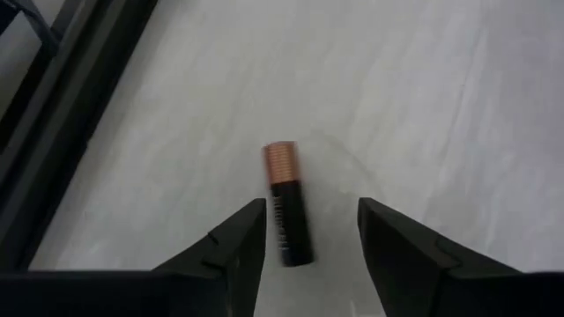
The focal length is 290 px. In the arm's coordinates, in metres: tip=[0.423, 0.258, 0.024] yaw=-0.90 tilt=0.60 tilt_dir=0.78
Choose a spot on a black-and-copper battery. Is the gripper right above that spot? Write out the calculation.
Black-and-copper battery: pixel (280, 151)
Spot straight below the gripper: (310, 210)
Offset right in the image ≈ -0.010 m
Offset up in the image ≈ 0.022 m
Image right, in the arm's axes = (cos(yaw), sin(yaw)) = (cos(-0.90), sin(-0.90)) = (0.622, -0.783)
Image up, in the arm's axes = (-sin(yaw), cos(yaw)) = (0.783, 0.622)
Move = offset right · image right + offset up · image up = -0.010 · (0.622, -0.783) + 0.022 · (0.783, 0.622) = (0.011, 0.022) m
Target = tip + move = (0.423, 0.258) + (0.011, 0.022) = (0.434, 0.280) m
Distance to move = √(0.011² + 0.022²) = 0.025 m
Lined up (within 0.02 m)? 0.025 ≥ 0.02, so no
